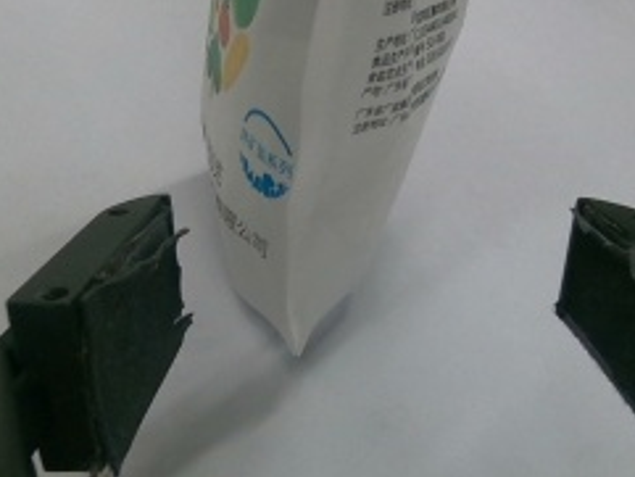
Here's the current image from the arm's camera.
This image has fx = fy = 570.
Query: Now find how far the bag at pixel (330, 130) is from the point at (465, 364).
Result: About 81 mm
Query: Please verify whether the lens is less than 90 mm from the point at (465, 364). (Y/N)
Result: N
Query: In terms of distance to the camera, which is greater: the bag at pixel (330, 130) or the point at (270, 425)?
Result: The point at (270, 425)
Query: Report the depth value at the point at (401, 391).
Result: About 144 mm
